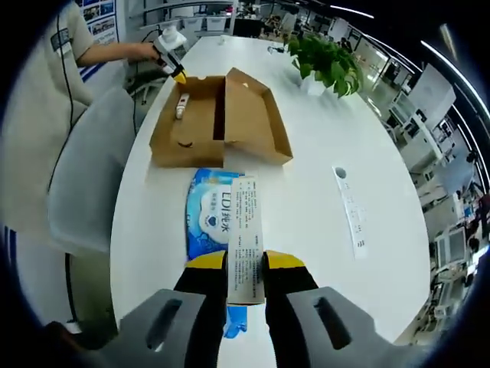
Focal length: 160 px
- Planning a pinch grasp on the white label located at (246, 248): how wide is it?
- That'd be about 26 mm.
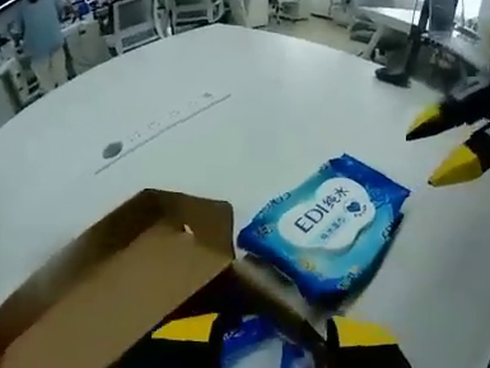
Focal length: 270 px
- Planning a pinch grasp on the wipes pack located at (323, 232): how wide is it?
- That'd be about 117 mm.
